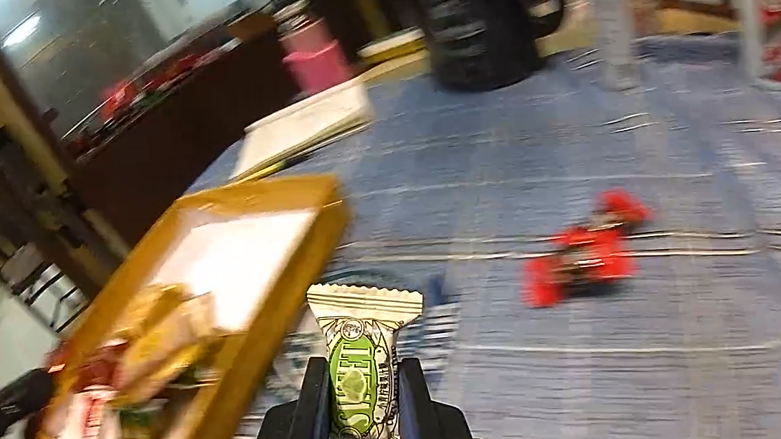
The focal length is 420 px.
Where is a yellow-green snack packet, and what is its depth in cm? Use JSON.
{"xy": [358, 317], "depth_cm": 11.7}
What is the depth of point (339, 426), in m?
0.11
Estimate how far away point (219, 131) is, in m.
1.39
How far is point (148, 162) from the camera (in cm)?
126.6
